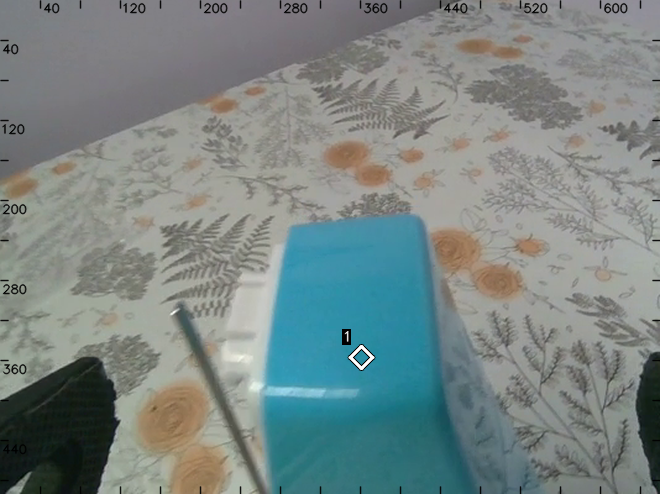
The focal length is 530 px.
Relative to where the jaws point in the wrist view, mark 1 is 2.1 cm up.
